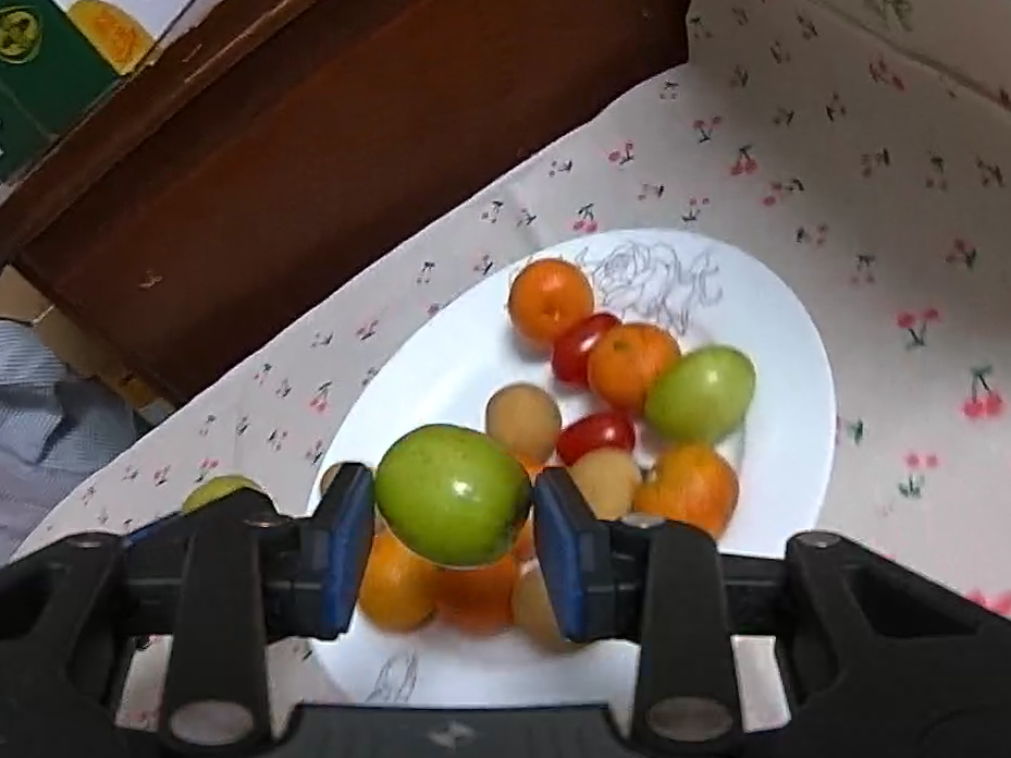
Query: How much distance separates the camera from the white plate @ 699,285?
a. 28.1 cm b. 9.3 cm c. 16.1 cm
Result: a.
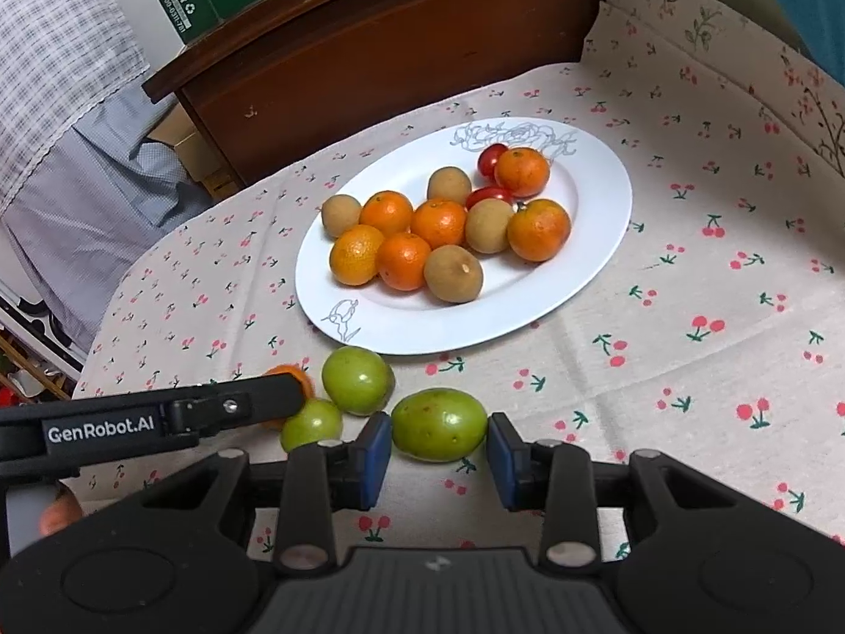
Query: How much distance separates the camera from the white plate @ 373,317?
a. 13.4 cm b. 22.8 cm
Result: b.
